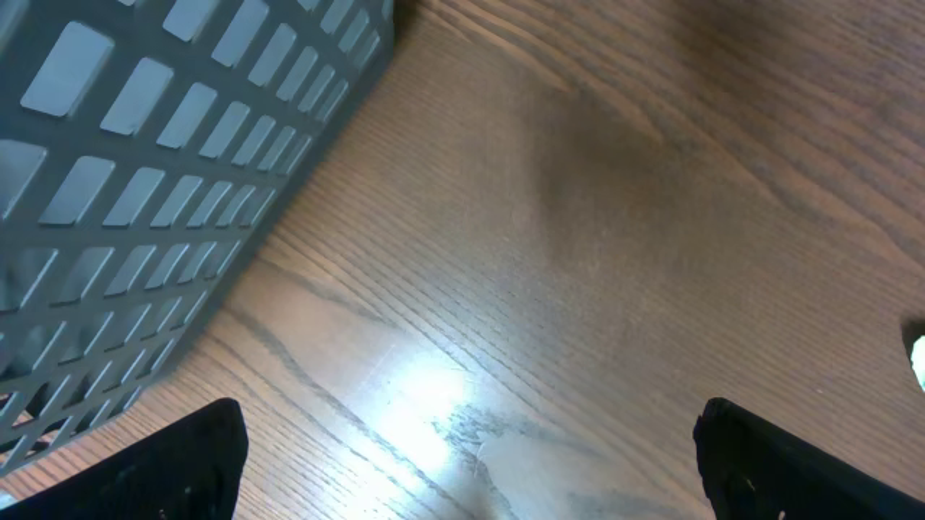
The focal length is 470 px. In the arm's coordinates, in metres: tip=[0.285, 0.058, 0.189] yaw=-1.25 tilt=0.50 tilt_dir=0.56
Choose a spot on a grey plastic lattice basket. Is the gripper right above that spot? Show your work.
Grey plastic lattice basket: pixel (178, 100)
Going straight down, the gripper lands at: (505, 324)
Error right in the image ≈ -0.108 m
Error up in the image ≈ 0.090 m
Image right, in the arm's axes = (cos(yaw), sin(yaw)) = (cos(-1.25), sin(-1.25)) = (0.315, -0.949)
Image up, in the arm's axes = (-sin(yaw), cos(yaw)) = (0.949, 0.315)
Move = error right × image right + error up × image up = -0.108 × (0.315, -0.949) + 0.090 × (0.949, 0.315) = (0.051, 0.131) m
Target = tip + move = (0.285, 0.058) + (0.051, 0.131) = (0.336, 0.189) m
Distance to move = √(0.051² + 0.131²) = 0.141 m
Lined up (within 0.02 m)? 0.141 ≥ 0.02, so no
